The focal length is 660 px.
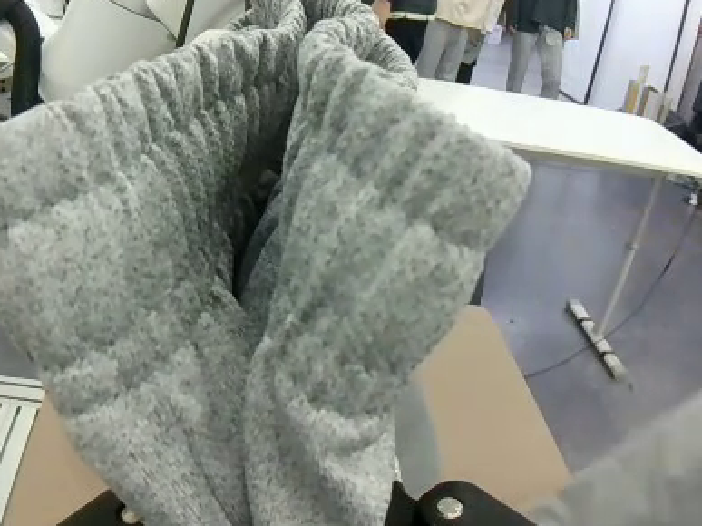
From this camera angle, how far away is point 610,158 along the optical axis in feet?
6.089

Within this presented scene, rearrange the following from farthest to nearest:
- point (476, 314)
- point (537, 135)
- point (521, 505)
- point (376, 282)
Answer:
point (537, 135) > point (476, 314) > point (521, 505) > point (376, 282)

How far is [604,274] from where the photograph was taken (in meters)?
3.019

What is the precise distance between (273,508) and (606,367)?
8.186 feet

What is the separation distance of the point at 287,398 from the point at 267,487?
0.043 ft

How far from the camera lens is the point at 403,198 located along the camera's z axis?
0.081 metres

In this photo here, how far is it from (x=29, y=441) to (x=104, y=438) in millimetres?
631

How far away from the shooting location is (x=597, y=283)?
9.569 feet

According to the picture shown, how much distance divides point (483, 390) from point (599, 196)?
11.390 feet

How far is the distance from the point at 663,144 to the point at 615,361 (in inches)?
32.18

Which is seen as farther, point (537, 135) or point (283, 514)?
point (537, 135)

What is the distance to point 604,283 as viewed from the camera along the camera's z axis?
2.928m

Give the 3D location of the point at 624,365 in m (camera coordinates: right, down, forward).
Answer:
(1.063, 0.403, 2.389)

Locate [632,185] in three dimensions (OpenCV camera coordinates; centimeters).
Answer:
(192.5, -50.3, 420.2)

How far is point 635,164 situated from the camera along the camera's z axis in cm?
186.9

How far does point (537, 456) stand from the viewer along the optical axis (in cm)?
72.0

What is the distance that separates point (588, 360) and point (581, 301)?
1.429 ft

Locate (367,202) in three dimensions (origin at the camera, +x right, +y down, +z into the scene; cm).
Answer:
(0.2, -0.8, 8.3)

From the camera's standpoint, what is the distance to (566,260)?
122.07 inches

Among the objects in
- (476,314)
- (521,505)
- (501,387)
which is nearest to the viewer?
(521,505)

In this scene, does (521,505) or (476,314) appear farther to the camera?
(476,314)

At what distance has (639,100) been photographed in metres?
4.470
